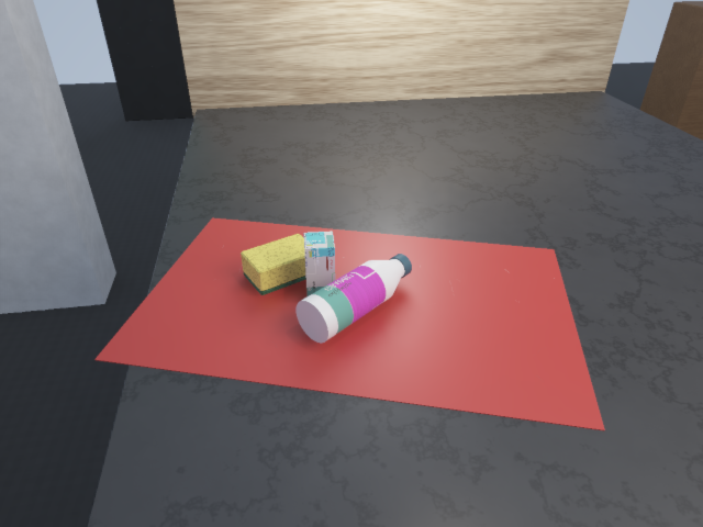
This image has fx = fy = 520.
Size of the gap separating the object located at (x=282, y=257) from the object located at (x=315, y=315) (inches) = 2.4
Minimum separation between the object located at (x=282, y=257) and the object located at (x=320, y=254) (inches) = 0.4
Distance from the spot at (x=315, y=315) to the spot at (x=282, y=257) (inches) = 5.1
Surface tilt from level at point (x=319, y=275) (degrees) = 90
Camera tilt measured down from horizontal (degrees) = 34
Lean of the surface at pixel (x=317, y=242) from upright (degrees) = 89
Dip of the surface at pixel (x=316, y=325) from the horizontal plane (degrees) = 90
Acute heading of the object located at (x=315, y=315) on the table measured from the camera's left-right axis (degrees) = 46
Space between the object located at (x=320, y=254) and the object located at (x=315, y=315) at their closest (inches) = 0.2
